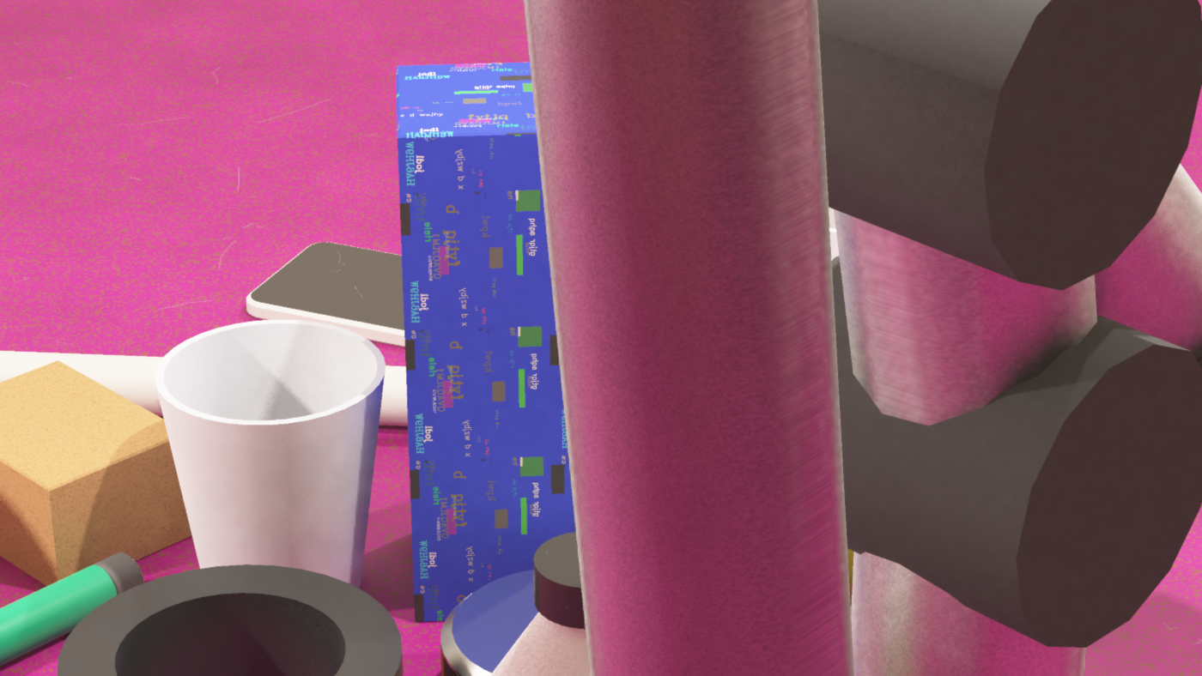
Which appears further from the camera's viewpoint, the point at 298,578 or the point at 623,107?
the point at 298,578

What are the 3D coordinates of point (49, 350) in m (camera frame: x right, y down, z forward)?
(-0.241, 0.005, 1.248)

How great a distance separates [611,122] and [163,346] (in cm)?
78.6

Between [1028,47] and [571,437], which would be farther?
[1028,47]

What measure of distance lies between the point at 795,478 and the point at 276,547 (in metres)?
0.53

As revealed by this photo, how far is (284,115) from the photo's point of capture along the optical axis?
4.889 ft

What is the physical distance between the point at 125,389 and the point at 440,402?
219 millimetres

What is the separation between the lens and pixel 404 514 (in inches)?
44.09

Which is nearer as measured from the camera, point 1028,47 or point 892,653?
point 1028,47

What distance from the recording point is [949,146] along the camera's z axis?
0.68 metres

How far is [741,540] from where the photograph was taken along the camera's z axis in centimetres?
52.0

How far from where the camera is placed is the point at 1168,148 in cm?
73.1

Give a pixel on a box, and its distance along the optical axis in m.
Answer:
(477, 332), 0.997 m

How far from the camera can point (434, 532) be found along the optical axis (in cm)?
103.2

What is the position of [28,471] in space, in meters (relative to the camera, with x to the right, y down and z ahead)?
(-0.212, 0.049, 1.057)

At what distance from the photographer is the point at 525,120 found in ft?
3.19

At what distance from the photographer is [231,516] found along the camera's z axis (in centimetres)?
102.2

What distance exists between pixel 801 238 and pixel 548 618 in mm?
285
